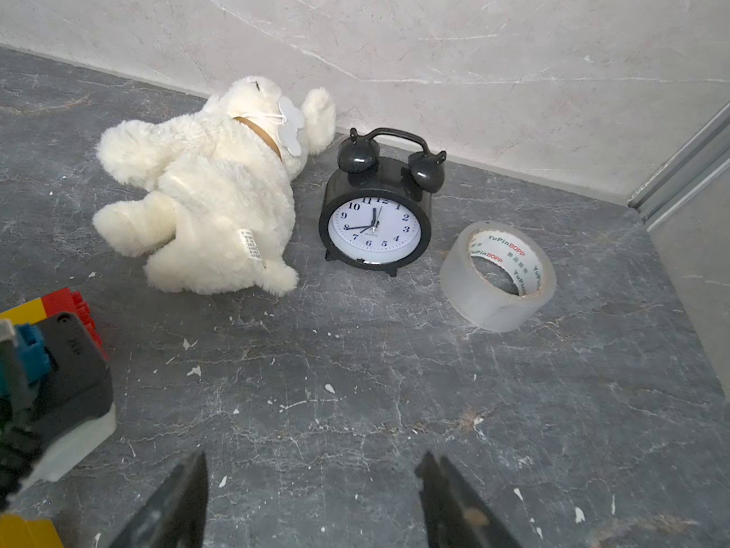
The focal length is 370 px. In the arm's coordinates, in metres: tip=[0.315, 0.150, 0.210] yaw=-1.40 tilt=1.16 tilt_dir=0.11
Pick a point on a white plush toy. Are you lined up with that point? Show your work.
White plush toy: pixel (212, 200)
Going straight down, the gripper lands at: (278, 542)
Error right in the picture ~ -0.066 m
Error up in the picture ~ 0.168 m
Picture right, in the arm's axes = (cos(yaw), sin(yaw)) = (cos(-1.40), sin(-1.40)) = (0.170, -0.985)
Picture up, in the arm's axes = (-sin(yaw), cos(yaw)) = (0.985, 0.170)
Move = error right * picture right + error up * picture up = -0.066 * (0.170, -0.985) + 0.168 * (0.985, 0.170) = (0.154, 0.094) m
Target = tip + move = (0.315, 0.150) + (0.154, 0.094) = (0.469, 0.244) m
Distance to move = sqrt(0.154**2 + 0.094**2) = 0.180 m
Lined up (within 0.02 m)? 0.180 >= 0.02, so no
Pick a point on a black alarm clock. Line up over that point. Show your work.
Black alarm clock: pixel (375, 213)
Going straight down, the gripper lands at: (278, 542)
Error right in the picture ~ 0.059 m
Error up in the picture ~ 0.208 m
Picture right, in the arm's axes = (cos(yaw), sin(yaw)) = (cos(-1.40), sin(-1.40)) = (0.170, -0.985)
Picture up, in the arm's axes = (-sin(yaw), cos(yaw)) = (0.985, 0.170)
Move = error right * picture right + error up * picture up = 0.059 * (0.170, -0.985) + 0.208 * (0.985, 0.170) = (0.215, -0.023) m
Target = tip + move = (0.315, 0.150) + (0.215, -0.023) = (0.530, 0.127) m
Distance to move = sqrt(0.215**2 + (-0.023)**2) = 0.216 m
Already lined up (within 0.02 m)? 0.216 >= 0.02, so no
